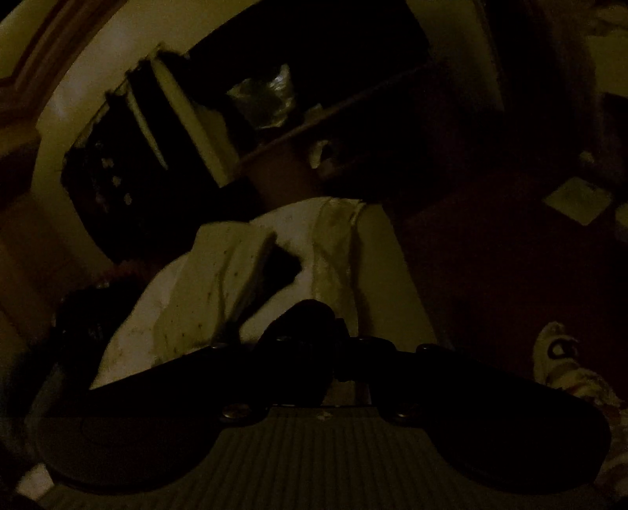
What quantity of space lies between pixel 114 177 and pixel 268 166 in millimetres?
997

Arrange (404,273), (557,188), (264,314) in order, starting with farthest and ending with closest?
(557,188), (404,273), (264,314)

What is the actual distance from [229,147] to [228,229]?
116.4 cm

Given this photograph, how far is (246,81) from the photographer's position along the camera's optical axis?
1155 millimetres

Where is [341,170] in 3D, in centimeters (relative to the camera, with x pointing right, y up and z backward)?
(8.7, 35.7, -122.8)

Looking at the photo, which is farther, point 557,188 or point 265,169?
point 265,169

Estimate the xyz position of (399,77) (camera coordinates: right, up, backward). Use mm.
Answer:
(331, 743, -1047)

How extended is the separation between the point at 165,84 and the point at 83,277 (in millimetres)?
1978

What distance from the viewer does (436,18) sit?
3.309 ft

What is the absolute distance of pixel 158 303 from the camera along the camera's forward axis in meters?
0.537

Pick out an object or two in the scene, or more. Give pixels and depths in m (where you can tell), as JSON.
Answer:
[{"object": "pale shoe", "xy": [557, 353]}, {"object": "white sheet", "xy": [345, 243], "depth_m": 0.444}]

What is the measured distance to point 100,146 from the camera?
132.6cm

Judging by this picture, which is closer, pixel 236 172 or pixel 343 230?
pixel 343 230

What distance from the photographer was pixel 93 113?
1.371 meters

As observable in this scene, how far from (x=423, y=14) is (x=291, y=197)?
1163mm

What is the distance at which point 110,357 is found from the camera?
437 millimetres

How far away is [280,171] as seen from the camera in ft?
4.249

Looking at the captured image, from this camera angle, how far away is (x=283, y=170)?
1289 millimetres
